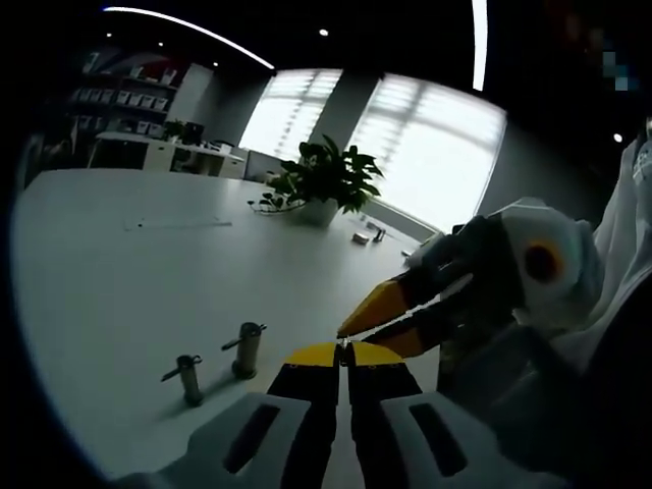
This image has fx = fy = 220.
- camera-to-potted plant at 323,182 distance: 0.79 m
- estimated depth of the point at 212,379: 0.15 m
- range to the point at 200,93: 3.24 m
